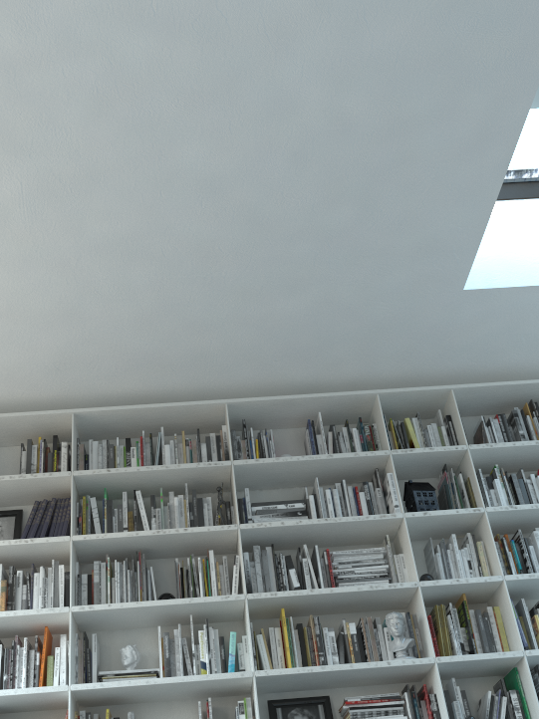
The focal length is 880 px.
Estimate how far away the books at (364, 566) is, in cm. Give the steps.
Opposite edges: (335, 567), (387, 565)
Real size ≈ 26.8 cm
Size in pixels = √((387 − 335)² + (567 − 565)²) = 52 px
Depth = focal length × real size ÷ size in pixels = 880 × 26.8 ÷ 52 = 453.5 cm
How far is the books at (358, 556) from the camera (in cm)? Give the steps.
Opposite edges: (331, 558), (385, 555)
Real size ≈ 28.2 cm
Size in pixels = √((385 − 331)² + (558 − 555)²) = 54 px
Depth = focal length × real size ÷ size in pixels = 880 × 28.2 ÷ 54 = 459.6 cm
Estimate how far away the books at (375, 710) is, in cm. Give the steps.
Opposite edges: (340, 713), (404, 708)
Real size ≈ 30.2 cm
Size in pixels = √((404 − 340)² + (713 − 708)²) = 64 px
Depth = focal length × real size ÷ size in pixels = 880 × 30.2 ÷ 64 = 415.2 cm
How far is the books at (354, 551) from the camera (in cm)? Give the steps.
Opposite edges: (331, 553), (385, 549)
Real size ≈ 28.1 cm
Size in pixels = √((385 − 331)² + (553 − 549)²) = 54 px
Depth = focal length × real size ÷ size in pixels = 880 × 28.1 ÷ 54 = 457.9 cm
